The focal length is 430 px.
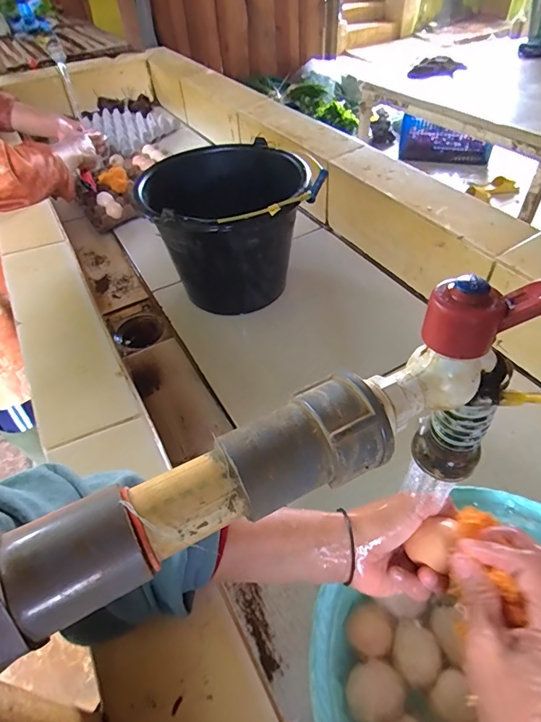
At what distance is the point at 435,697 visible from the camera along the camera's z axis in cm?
33.6

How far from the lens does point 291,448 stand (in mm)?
149

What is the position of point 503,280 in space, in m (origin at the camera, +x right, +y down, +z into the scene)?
(0.313, -0.108, 0.574)

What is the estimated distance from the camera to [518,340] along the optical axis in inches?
23.76

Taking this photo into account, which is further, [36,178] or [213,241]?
[36,178]

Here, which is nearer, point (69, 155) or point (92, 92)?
point (69, 155)

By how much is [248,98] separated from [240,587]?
1117 mm

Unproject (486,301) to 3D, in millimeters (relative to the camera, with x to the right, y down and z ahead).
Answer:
(79, -22, 157)

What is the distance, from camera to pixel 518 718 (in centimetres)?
22.1

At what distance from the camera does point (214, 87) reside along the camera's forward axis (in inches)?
47.61

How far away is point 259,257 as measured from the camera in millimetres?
652

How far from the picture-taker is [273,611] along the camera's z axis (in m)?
0.442

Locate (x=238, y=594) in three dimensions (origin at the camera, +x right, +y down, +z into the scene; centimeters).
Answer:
(-3.4, 24.8, 45.4)

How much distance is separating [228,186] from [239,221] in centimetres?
19.6

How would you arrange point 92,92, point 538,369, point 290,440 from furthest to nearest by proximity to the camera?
point 92,92 → point 538,369 → point 290,440

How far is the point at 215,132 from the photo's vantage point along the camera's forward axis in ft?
3.920

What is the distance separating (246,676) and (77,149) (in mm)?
993

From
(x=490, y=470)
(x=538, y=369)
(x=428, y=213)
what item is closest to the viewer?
(x=490, y=470)

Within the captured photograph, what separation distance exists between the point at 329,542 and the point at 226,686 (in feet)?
0.369

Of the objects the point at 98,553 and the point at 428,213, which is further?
the point at 428,213

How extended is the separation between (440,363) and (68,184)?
87.2cm

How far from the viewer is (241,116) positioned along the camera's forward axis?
104.7cm

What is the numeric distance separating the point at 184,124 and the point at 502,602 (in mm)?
1464
